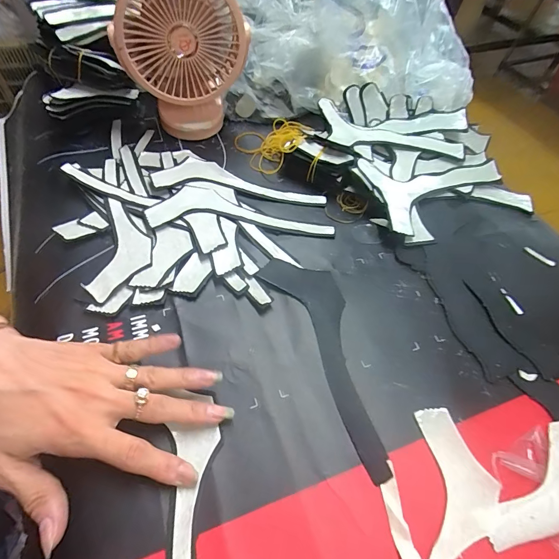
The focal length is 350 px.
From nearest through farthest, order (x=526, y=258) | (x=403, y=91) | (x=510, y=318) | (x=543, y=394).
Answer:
(x=543, y=394) < (x=510, y=318) < (x=526, y=258) < (x=403, y=91)

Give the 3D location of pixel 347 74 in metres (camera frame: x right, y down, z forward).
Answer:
(0.087, -0.262, 0.438)

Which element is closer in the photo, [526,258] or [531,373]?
[531,373]

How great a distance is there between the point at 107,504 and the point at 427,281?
308 mm

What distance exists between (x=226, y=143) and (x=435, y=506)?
1.336 feet

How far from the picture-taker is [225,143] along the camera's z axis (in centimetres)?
43.1

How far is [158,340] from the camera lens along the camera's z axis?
9.83 inches

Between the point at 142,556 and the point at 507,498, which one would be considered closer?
the point at 142,556

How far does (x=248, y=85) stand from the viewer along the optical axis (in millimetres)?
439

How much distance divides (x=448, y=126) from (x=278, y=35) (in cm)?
24.7

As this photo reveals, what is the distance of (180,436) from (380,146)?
0.369 m

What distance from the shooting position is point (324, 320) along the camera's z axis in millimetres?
310

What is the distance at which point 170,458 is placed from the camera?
23.0cm

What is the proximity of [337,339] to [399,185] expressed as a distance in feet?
0.635

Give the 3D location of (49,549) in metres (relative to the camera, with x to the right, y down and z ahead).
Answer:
(-0.125, 0.145, 0.197)

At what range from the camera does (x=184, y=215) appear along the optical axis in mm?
347

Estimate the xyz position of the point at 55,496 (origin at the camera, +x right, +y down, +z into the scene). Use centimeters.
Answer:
(-13.0, 12.5, 20.9)

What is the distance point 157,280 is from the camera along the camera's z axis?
1.009 ft

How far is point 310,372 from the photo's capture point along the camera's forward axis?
0.934 feet

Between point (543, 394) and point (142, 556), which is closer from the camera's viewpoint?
point (142, 556)

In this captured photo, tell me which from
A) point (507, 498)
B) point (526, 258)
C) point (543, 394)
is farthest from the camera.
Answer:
point (526, 258)

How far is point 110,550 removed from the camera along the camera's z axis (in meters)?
0.217

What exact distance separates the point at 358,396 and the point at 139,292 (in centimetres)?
19.8
